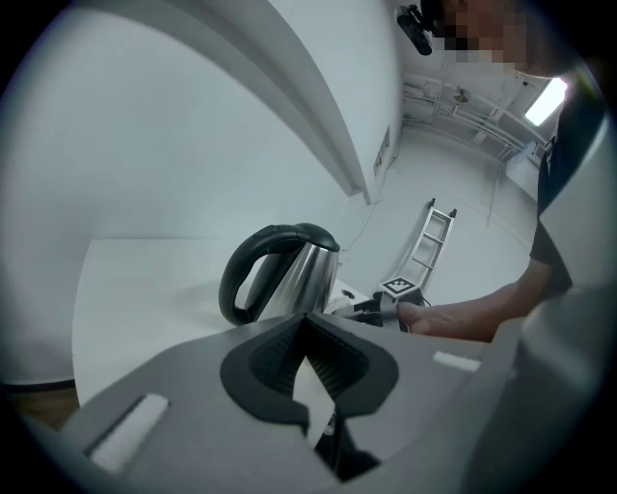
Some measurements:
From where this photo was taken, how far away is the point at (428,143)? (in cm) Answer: 150.5 centimeters.
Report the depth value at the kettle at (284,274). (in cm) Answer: 20.5 centimeters.
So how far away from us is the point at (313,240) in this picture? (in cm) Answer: 20.6 centimeters.
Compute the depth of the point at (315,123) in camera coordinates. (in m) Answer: 0.587 meters.
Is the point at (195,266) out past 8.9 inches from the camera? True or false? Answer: True.
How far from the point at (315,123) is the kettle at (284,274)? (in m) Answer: 0.750 meters.
